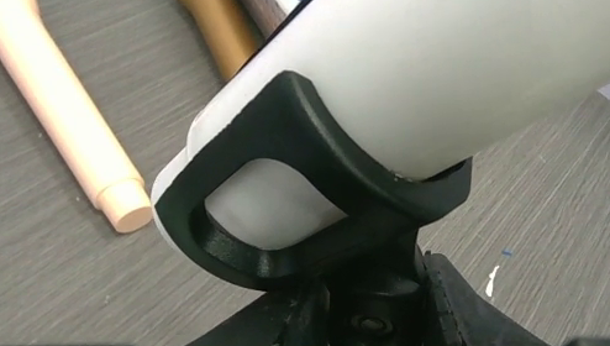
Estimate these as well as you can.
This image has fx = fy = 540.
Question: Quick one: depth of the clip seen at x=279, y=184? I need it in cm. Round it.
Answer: about 9 cm

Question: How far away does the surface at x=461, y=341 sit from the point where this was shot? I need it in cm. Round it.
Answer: about 8 cm

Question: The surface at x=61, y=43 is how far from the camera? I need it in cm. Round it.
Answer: about 43 cm

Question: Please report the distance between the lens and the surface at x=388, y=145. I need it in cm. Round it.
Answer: about 7 cm

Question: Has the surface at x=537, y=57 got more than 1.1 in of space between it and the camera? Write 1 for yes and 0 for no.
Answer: 1

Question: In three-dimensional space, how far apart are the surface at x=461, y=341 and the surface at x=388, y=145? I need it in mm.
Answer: about 34 mm

